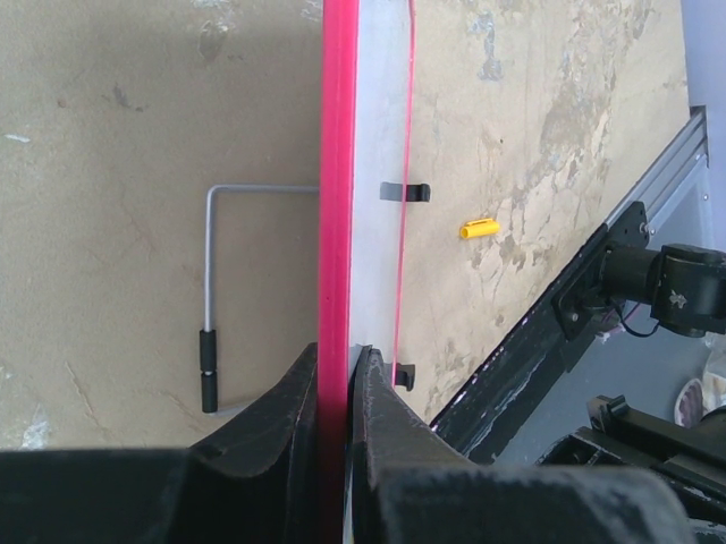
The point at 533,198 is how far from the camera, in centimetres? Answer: 49.4
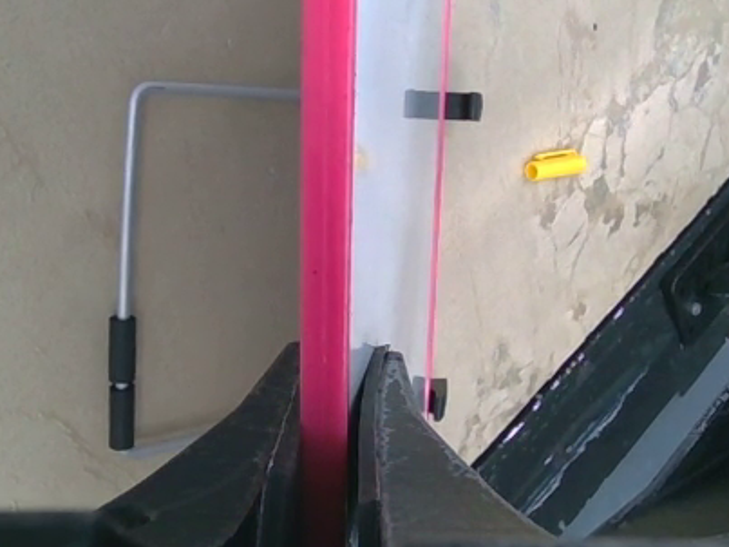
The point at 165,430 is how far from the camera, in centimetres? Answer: 34.0
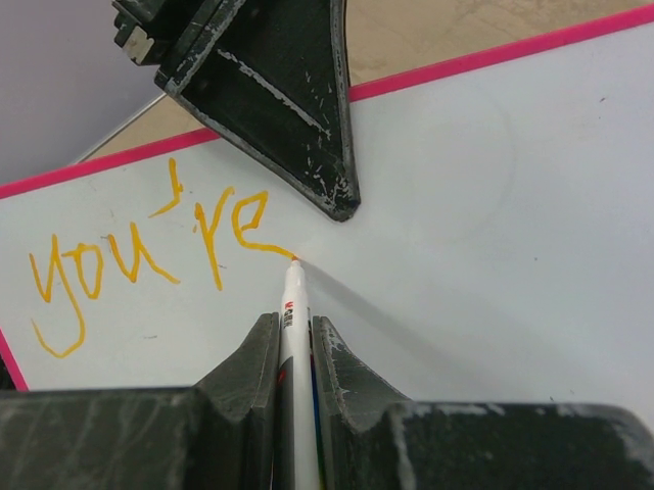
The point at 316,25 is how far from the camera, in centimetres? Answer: 14.6
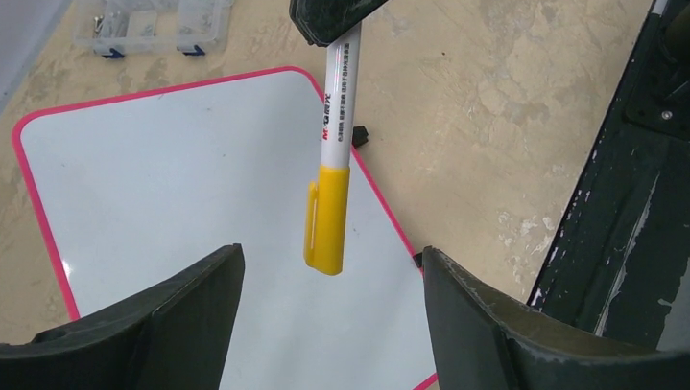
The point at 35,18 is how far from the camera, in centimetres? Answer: 58.2
